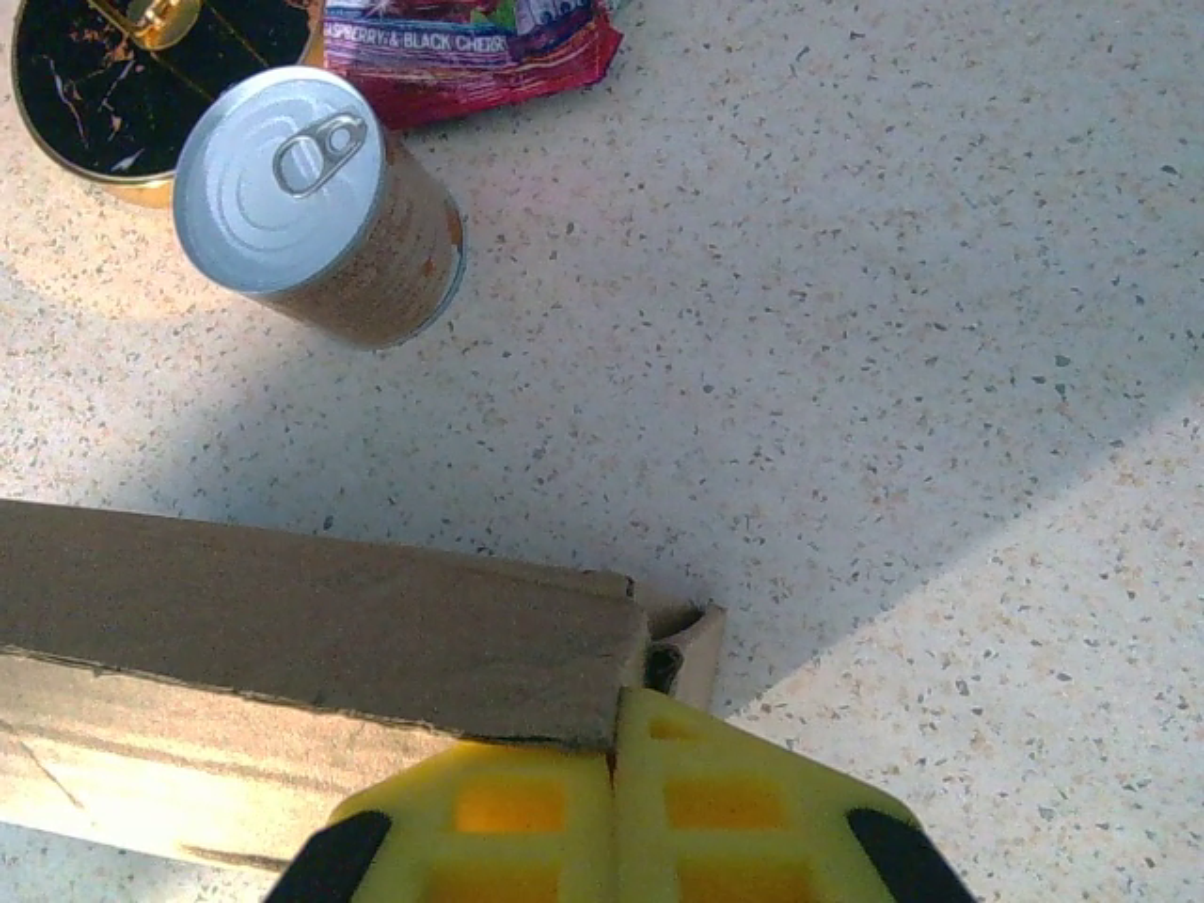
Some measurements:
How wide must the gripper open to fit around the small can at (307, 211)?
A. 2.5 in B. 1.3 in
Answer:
A
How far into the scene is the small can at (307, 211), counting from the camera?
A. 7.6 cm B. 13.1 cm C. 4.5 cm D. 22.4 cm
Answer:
D
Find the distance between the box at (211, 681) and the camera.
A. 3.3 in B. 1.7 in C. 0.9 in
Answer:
A
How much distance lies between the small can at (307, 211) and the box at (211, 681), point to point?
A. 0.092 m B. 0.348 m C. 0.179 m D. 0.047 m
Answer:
C
